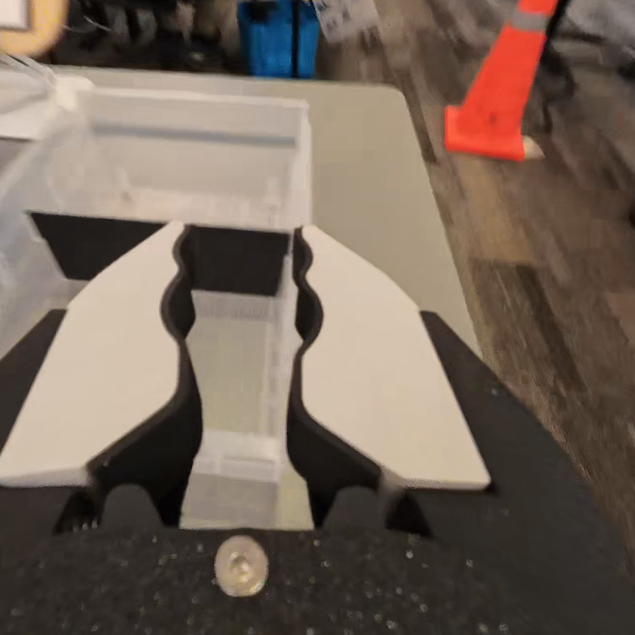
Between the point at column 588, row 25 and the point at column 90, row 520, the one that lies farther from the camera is the point at column 588, row 25.
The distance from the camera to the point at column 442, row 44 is 246.7 centimetres.
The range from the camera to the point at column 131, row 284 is 9.3 centimetres.
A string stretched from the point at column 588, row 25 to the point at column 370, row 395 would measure 371.7 centimetres.
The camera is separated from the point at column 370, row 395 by 7.9 centimetres.
